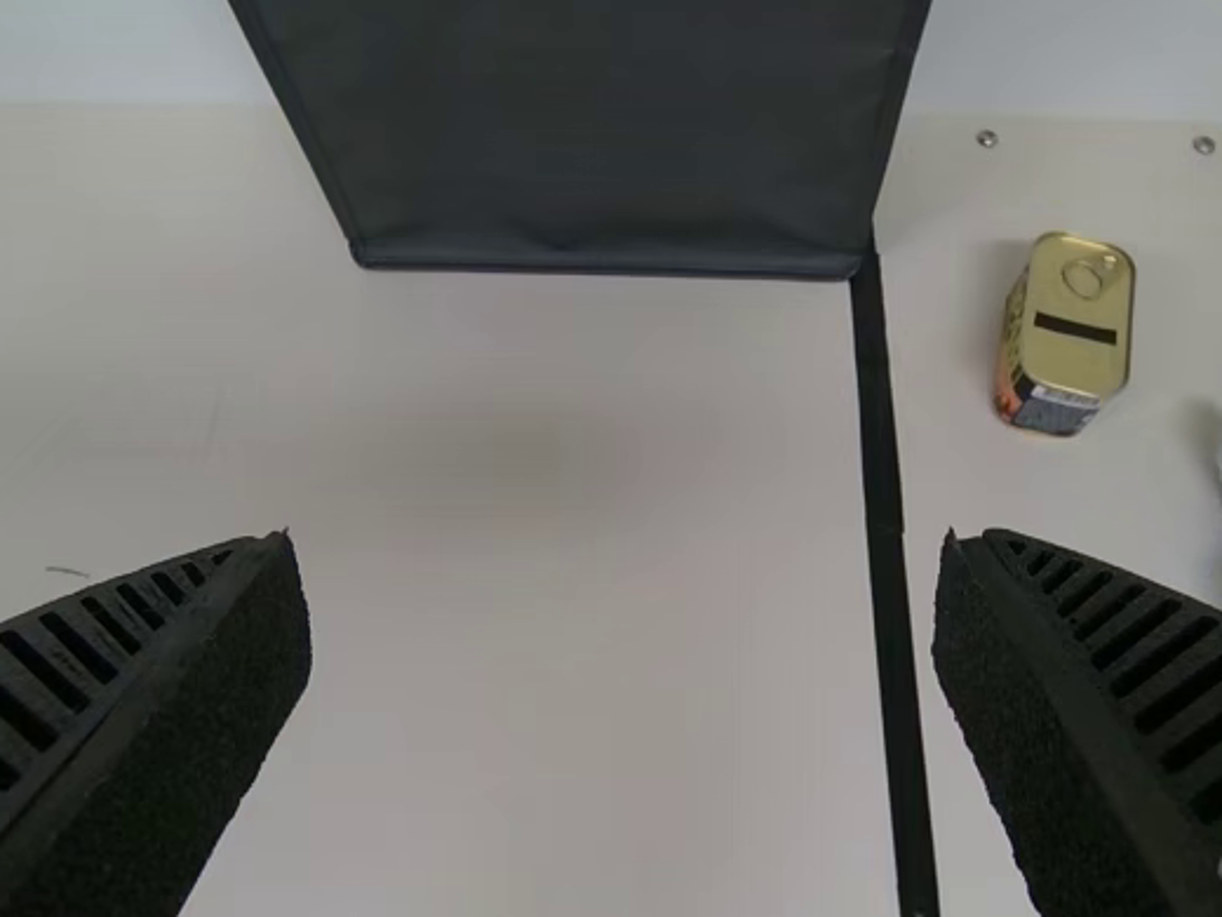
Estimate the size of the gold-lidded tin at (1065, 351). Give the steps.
True size ≈ 10.6 cm
Opposite edges: (1055, 433), (1079, 239)
Size in the image = sqrt((1079 - 1055)^2 + (433 - 239)^2) = 195 px
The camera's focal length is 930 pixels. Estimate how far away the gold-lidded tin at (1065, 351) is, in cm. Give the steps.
Depth = focal length * true size / size in the image = 930 * 10.6 / 195 = 50.6 cm
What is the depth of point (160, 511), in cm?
47.0
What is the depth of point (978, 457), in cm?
49.2
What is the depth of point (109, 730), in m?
0.077
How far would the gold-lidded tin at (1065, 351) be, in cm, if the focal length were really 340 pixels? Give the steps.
Depth = focal length * true size / size in the image = 340 * 10.6 / 195 = 18.5 cm
